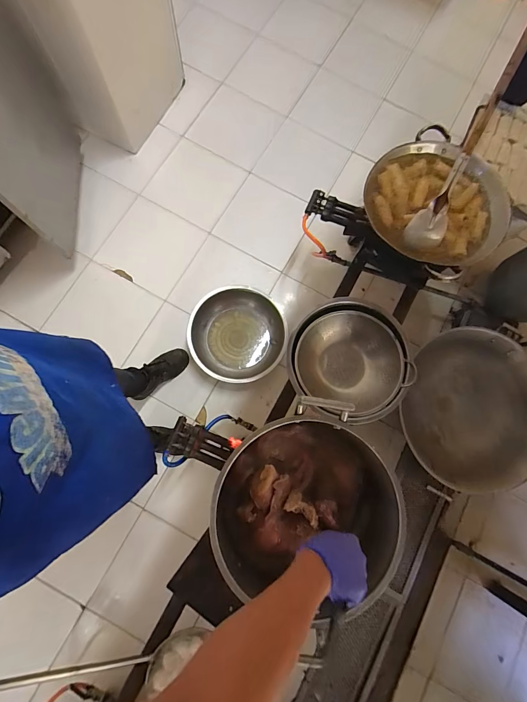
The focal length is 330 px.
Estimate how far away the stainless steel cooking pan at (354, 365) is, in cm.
110.9
